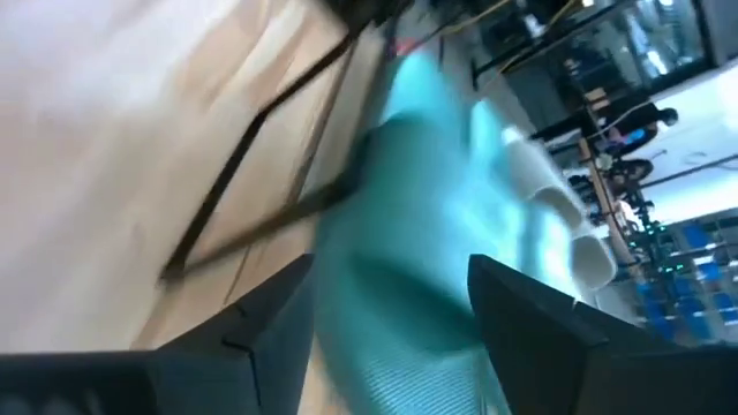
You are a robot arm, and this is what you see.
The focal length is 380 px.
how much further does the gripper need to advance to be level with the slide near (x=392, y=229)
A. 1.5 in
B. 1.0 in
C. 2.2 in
A
